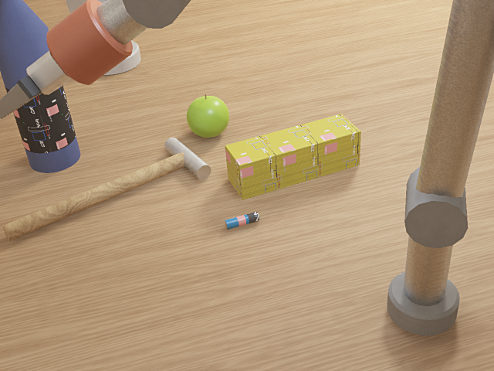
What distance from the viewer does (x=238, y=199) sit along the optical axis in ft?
3.265

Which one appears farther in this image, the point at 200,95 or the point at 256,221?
the point at 200,95

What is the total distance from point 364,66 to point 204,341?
0.775 metres

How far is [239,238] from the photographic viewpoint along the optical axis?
921 mm

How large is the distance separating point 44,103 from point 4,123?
0.875ft

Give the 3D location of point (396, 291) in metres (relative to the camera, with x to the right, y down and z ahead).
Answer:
(0.179, 0.127, 0.770)

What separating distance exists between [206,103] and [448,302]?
54.7 cm

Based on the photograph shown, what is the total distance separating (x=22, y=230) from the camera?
37.15 inches

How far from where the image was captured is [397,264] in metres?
0.857

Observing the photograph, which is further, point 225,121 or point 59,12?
point 59,12

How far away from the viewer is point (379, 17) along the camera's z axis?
1545 mm

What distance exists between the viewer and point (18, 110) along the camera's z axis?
102.4 centimetres

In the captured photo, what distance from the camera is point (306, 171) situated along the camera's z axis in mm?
1012

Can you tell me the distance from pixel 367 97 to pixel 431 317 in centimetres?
58.8

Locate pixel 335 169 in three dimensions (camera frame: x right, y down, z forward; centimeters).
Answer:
(14.2, -2.6, 103.3)

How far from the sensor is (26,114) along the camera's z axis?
1.024 m

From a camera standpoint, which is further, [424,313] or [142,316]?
[142,316]
